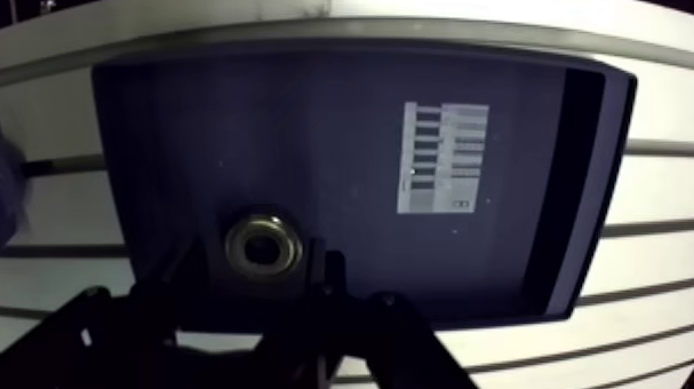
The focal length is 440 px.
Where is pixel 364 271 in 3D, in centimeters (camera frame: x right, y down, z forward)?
(0.8, 3.6, 20.6)

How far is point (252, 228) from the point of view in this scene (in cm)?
18.5

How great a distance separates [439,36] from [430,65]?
0.61 inches

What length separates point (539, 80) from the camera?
6.59 inches

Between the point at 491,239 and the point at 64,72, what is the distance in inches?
8.41

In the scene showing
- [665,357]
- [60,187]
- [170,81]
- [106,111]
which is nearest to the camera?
[106,111]

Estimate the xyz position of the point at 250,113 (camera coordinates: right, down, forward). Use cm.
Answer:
(-3.8, -3.2, 17.1)

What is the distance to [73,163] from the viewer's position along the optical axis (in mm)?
187

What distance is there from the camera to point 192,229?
0.632 feet

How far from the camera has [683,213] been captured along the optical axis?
0.21 metres

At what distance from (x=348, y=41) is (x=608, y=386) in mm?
328

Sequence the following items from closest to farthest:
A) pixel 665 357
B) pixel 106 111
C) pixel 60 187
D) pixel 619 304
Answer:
pixel 106 111 → pixel 60 187 → pixel 619 304 → pixel 665 357

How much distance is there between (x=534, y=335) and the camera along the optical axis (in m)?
0.24

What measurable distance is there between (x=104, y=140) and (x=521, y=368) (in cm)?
27.4

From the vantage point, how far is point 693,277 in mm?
234

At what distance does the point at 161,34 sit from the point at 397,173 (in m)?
0.12

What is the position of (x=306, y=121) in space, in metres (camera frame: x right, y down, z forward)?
(-0.016, -0.029, 0.174)

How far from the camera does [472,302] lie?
0.694ft

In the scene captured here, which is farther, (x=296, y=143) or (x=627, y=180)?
(x=627, y=180)

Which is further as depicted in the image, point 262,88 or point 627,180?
point 627,180

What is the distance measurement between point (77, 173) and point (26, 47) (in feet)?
0.22

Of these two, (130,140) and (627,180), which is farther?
(627,180)

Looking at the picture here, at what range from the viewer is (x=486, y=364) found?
0.25m
